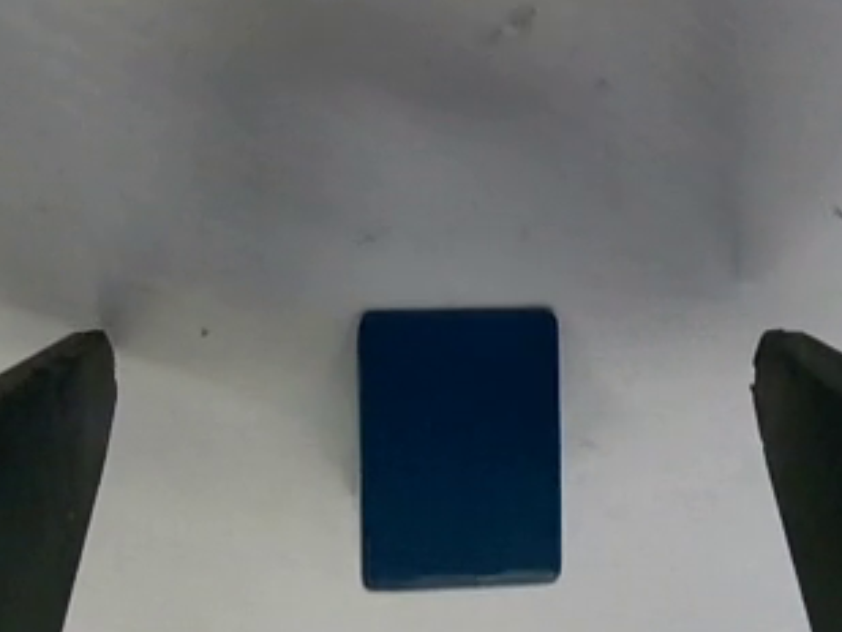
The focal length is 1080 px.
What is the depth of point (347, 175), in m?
0.135
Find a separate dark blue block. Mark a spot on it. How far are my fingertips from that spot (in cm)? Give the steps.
Where the fingertips would meet: at (442, 329), depth ≈ 14.9 cm
Separate dark blue block: at (459, 448), depth ≈ 15.6 cm
Forward = object depth - fingertip depth = 15.6 - 14.9 = 0.7 cm
Right of the fingertips ≈ 0.2 cm
Down from the fingertips ≈ 1.8 cm
Distance = √(forward² + right² + down²) = √(0.7² + 0.2² + 1.8²) = 1.9 cm
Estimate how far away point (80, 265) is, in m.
0.143
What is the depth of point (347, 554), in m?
0.209
